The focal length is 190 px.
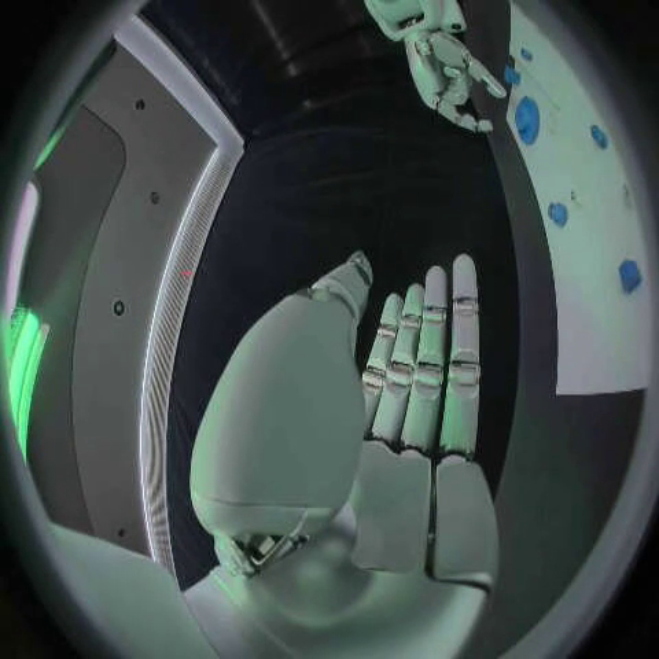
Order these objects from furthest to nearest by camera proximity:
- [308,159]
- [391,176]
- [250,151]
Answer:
[250,151] → [308,159] → [391,176]

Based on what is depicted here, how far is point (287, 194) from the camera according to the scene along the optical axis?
0.842m

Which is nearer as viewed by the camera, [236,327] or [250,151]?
[236,327]

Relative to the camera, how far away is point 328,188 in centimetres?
76.1

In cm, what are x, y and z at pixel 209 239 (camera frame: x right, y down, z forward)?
(-79.6, -46.8, 100.1)

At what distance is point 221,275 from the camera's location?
85.6 centimetres

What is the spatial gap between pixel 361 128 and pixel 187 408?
1515 mm

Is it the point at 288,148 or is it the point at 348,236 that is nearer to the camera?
the point at 348,236

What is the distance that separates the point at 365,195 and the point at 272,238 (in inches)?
17.31

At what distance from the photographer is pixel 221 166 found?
1044 millimetres

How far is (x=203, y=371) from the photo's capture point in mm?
749

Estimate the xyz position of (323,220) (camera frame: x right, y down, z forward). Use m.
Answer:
(-0.036, -0.364, 0.725)

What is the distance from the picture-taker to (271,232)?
80.6 centimetres

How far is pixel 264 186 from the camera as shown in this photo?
93.4 cm

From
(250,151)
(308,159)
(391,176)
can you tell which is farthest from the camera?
(250,151)

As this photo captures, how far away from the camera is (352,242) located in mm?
659

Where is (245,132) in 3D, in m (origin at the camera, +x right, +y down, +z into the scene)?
(-0.718, -1.305, 1.104)

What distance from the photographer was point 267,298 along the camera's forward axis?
28.49 inches

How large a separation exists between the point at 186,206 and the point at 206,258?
0.381 metres

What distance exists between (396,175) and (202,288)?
3.568 ft

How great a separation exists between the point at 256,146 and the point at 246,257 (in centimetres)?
98.9

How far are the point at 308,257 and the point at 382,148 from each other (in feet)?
1.902
